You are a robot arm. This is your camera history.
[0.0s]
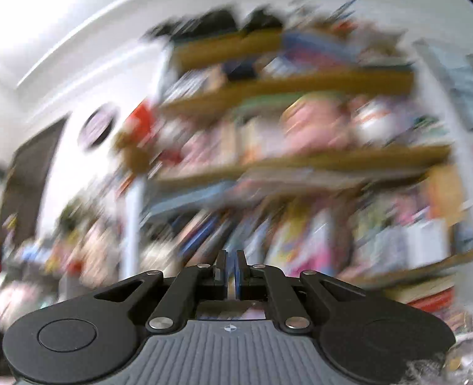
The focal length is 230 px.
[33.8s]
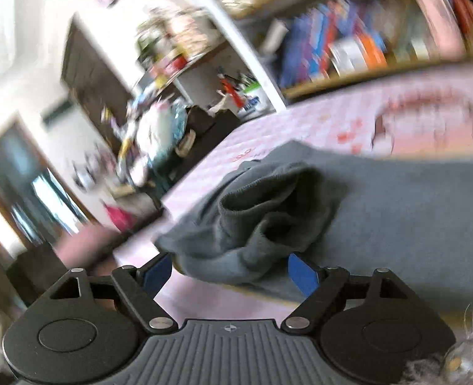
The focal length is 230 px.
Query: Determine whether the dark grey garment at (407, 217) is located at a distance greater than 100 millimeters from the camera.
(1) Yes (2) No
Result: 1
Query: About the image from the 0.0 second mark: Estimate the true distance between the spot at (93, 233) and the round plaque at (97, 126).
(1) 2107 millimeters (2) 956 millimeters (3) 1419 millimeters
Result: 2
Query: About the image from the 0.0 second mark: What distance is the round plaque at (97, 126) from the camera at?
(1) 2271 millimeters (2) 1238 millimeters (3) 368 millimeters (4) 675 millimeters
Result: 2
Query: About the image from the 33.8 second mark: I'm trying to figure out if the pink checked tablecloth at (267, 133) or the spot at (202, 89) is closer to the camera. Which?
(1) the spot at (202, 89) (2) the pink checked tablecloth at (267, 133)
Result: 2
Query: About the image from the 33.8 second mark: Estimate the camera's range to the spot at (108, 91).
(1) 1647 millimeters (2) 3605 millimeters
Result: 1
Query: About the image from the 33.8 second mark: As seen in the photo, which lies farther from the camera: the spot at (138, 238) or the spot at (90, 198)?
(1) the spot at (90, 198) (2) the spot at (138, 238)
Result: 1
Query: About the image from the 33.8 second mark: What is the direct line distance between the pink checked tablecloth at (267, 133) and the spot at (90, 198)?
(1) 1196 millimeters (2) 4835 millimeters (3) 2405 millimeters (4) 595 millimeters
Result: 3
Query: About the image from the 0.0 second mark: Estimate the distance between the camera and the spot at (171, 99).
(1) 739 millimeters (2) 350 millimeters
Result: 1
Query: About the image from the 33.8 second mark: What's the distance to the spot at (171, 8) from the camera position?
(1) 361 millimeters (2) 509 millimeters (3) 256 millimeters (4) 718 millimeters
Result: 4
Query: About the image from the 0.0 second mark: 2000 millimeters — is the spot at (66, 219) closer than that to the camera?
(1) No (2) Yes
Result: 2
